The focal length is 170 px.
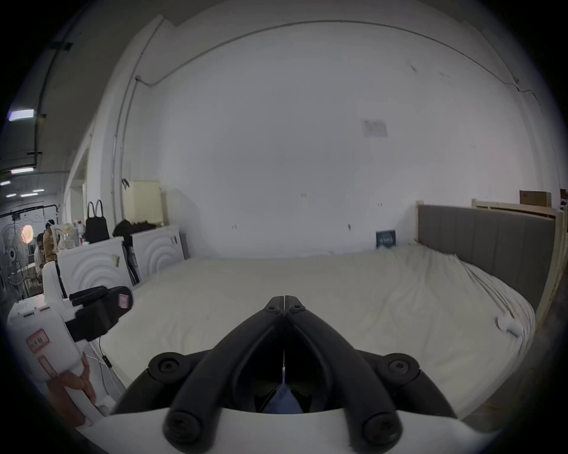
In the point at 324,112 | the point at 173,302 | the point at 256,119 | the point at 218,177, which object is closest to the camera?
the point at 173,302

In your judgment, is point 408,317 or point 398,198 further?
point 398,198

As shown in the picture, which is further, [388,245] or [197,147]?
[197,147]

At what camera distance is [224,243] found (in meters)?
1.518

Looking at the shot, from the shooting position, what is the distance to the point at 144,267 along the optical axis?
1.004 meters

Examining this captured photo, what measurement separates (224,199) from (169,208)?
2.555 ft

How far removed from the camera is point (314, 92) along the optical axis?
1151mm

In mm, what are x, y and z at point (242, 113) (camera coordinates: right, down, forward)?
(-395, -1073, 1309)

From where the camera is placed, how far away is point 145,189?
1268 mm

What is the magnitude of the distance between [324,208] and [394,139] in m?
0.878

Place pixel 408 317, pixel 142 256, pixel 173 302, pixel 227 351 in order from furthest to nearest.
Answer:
pixel 142 256 → pixel 173 302 → pixel 408 317 → pixel 227 351

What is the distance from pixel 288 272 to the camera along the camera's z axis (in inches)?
37.52

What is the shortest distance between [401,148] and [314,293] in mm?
1336

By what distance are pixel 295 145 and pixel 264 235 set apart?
2.611ft

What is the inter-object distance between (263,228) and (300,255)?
1.248 ft

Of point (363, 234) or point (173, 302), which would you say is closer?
point (173, 302)

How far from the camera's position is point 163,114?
1488mm

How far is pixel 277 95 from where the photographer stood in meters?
1.217

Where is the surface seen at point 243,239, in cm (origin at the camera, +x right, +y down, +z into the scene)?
(-36.7, 11.3, 147.2)

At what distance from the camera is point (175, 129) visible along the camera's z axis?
1477 millimetres

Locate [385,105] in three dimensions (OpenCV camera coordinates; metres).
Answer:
(0.886, -1.072, 1.039)

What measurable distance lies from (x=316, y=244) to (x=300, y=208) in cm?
31.6

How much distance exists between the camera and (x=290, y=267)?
1048 millimetres
